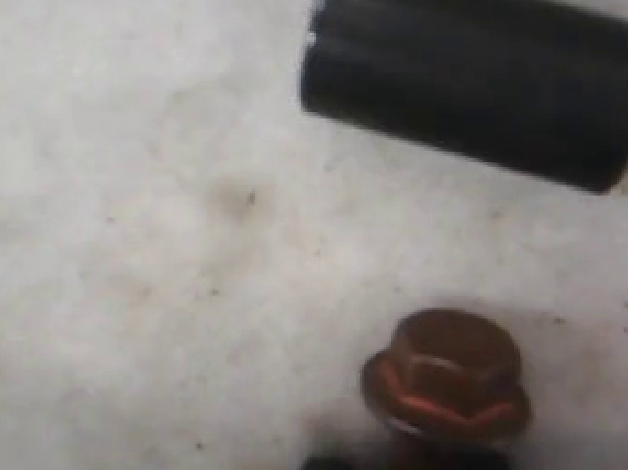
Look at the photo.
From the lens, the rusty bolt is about 10 cm away.
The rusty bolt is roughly 2 cm across.
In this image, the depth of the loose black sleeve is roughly 9 cm.
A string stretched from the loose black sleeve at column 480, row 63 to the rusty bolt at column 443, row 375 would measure 4 cm.
